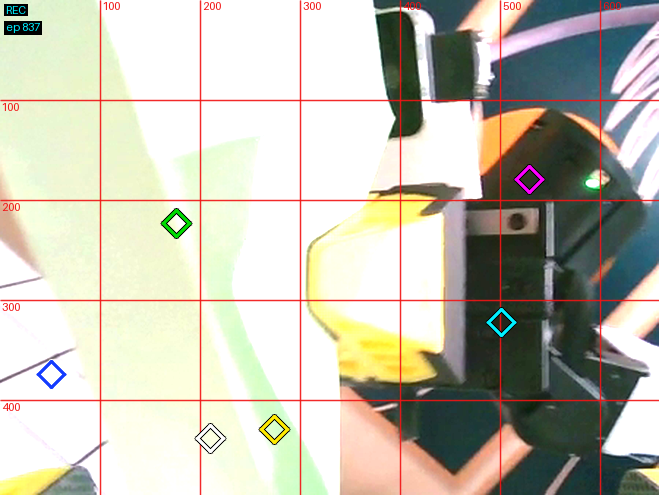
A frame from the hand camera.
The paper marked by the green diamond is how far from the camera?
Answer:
99mm
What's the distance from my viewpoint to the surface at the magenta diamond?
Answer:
257mm
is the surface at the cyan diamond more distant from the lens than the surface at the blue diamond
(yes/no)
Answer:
no
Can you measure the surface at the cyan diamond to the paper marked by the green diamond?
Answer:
125mm
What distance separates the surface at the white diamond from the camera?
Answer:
111mm
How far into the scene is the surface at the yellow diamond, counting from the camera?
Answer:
106mm
